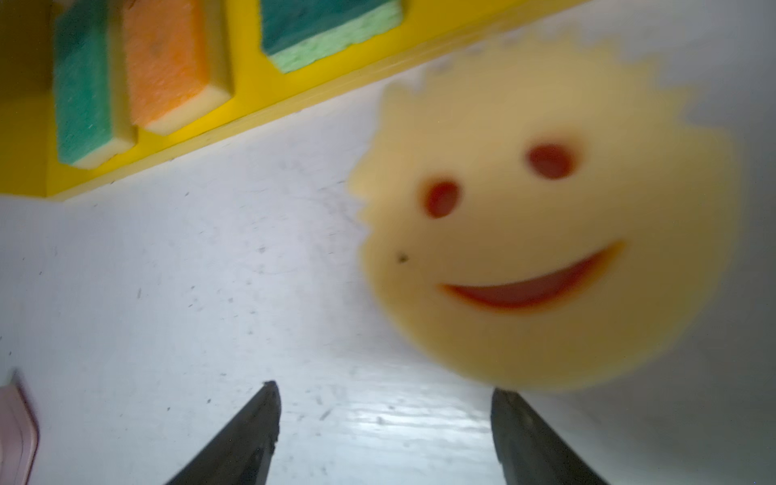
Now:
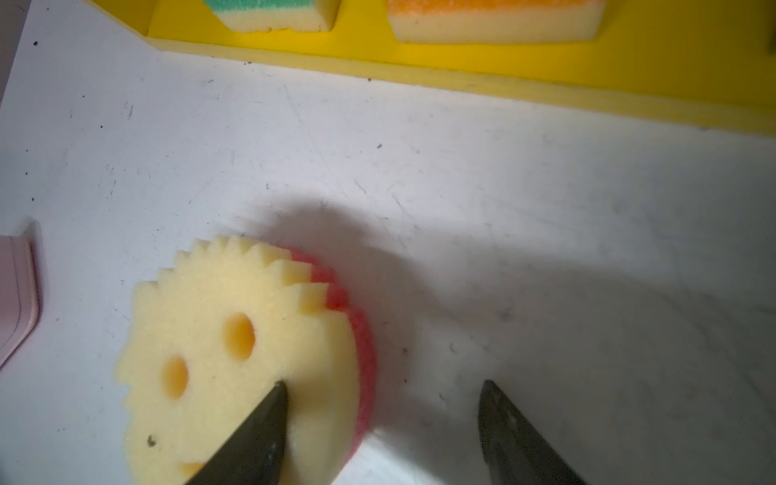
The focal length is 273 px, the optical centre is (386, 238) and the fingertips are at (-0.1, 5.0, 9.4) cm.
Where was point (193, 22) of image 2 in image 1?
[69, 174]
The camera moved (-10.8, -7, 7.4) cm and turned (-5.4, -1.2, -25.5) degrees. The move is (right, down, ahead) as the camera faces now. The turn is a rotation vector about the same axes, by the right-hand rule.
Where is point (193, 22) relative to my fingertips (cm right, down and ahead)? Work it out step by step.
Same point in image 1: (69, 174)
Lens distortion: small
Corrected for the turn = (69, 174) rotated by (5.4, 1.2, 25.5) degrees = (132, 14)
Shift in x = 132 − 193 = -61 px
Pixels from centre = 132 − 386 = -254 px
Depth = (focal length × move right − pixels from centre × move ahead) ÷ shift = (273 × (-10.8) − (-254) × 7.4) ÷ (-61) = (-2948.4 − (-1879.6)) ÷ (-61) = -1068.8 ÷ (-61) = 17.5 cm
Right of the camera ≈ -12.5 cm
Down from the camera ≈ -13.1 cm
From the fingertips = (right, down, depth) − fingertips = (-12.5, -13.1, 17.5) − (-0.1, 5.0, 9.4) = (-12.4, -18.1, 8.1) cm
Between the fingers? no
